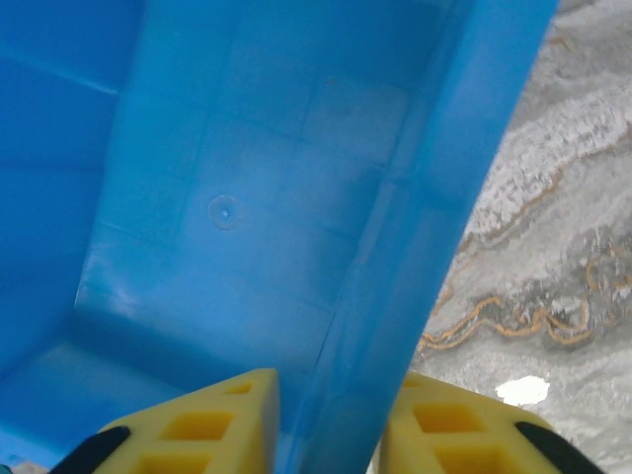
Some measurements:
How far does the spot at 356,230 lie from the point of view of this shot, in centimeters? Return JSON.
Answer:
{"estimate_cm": 16.9}
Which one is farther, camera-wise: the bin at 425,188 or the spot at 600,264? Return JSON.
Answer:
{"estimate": "spot at 600,264"}
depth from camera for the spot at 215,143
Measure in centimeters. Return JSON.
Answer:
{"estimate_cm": 17.4}
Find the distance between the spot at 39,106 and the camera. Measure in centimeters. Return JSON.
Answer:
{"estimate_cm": 14.0}
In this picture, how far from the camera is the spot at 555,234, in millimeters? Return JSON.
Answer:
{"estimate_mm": 161}
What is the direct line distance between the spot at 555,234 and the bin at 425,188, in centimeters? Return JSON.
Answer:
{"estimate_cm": 13.2}
